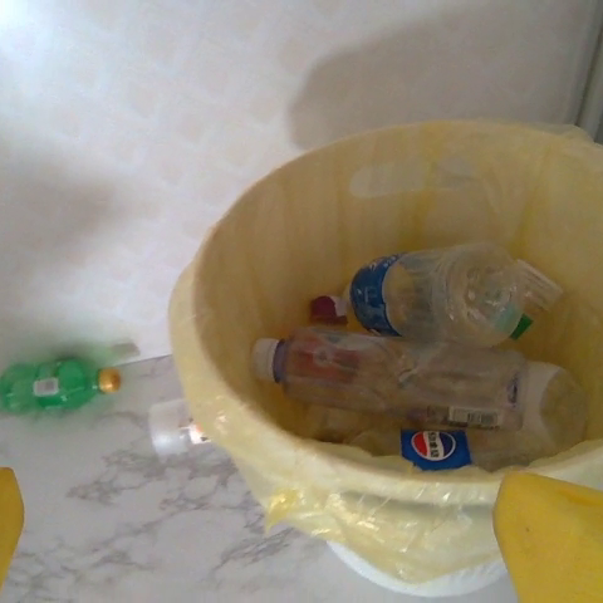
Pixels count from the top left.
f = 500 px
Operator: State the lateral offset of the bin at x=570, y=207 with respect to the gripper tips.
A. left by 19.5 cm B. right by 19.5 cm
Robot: B.
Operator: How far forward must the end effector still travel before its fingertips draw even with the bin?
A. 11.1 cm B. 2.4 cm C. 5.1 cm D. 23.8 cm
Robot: D.
